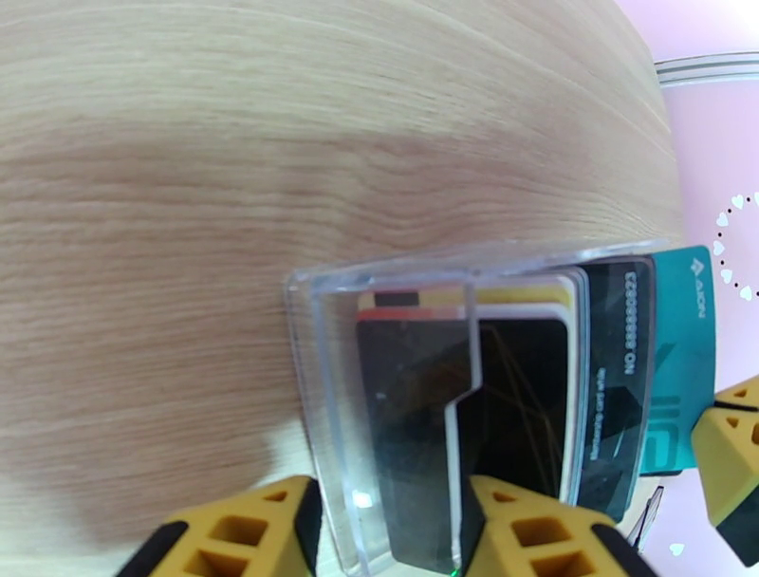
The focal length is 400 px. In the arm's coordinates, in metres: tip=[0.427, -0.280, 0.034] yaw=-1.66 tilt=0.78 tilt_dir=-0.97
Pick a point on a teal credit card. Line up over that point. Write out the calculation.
Teal credit card: at (686, 333)
Going straight down, the gripper lands at: (337, 459)
Gap right in the picture ~ 0.089 m
Gap up in the picture ~ 0.035 m
Picture right, in the arm's axes = (cos(yaw), sin(yaw)) = (cos(-1.66), sin(-1.66)) = (-0.089, -0.996)
Picture up, in the arm's axes = (-sin(yaw), cos(yaw)) = (0.996, -0.089)
Move = gap right * picture right + gap up * picture up = 0.089 * (-0.089, -0.996) + 0.035 * (0.996, -0.089) = (0.027, -0.092) m
Goal = tip + move = (0.427, -0.280) + (0.027, -0.092) = (0.454, -0.372) m
Length of the move = sqrt(0.027**2 + (-0.092)**2) = 0.096 m
Lined up before moving (within 0.02 m)? 0.096 >= 0.02, so no
